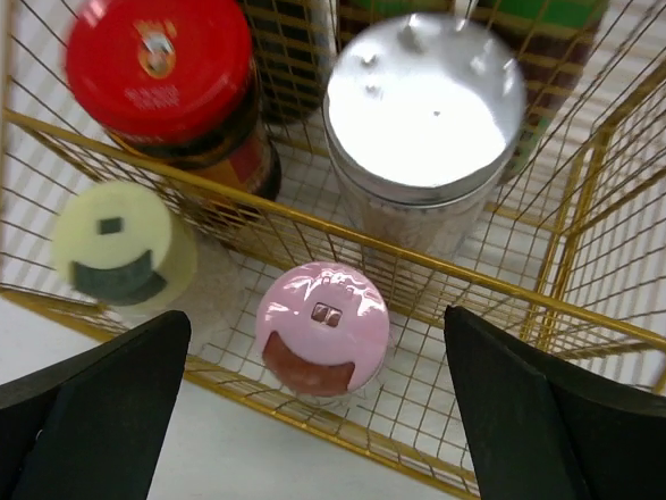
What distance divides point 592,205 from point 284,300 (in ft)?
0.790

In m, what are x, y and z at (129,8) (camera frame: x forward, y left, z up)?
(0.158, 0.072, 0.085)

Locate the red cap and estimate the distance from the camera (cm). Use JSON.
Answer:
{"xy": [159, 58], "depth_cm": 15.4}

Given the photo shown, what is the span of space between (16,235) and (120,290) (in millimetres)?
237

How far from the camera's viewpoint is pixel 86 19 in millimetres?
158

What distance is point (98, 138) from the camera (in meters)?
0.352

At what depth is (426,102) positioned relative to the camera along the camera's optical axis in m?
0.127

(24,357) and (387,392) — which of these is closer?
(387,392)

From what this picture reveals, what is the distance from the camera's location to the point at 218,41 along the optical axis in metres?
0.155

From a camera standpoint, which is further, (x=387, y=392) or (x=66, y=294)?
(x=66, y=294)

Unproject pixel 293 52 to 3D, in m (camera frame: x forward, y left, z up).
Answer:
(0.241, 0.021, 0.105)

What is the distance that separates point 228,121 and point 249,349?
17.9 centimetres

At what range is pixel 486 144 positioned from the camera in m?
0.123

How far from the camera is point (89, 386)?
3.47 inches

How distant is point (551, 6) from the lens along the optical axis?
138 mm

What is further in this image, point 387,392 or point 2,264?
point 2,264

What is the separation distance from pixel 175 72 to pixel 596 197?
0.885 ft

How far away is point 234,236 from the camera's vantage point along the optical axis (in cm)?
29.5
